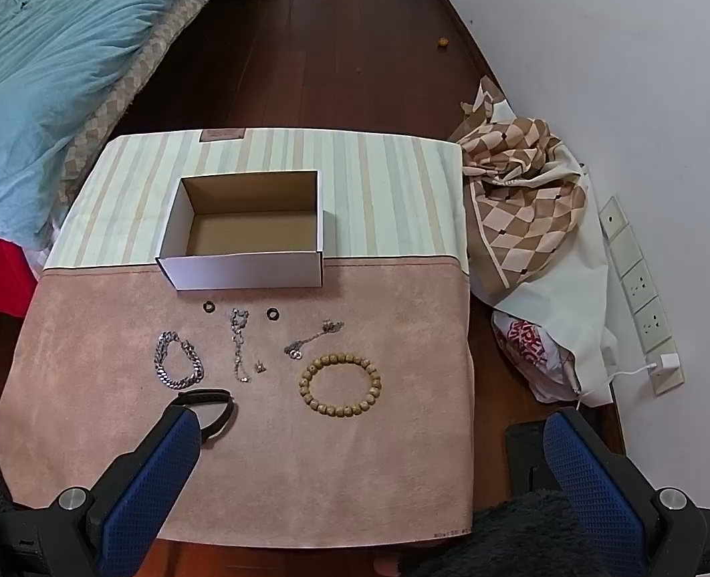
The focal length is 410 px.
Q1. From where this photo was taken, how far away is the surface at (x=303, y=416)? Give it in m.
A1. ~0.398 m

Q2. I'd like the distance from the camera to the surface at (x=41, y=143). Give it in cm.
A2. ~47.7 cm

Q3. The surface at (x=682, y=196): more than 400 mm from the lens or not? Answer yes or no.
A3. yes

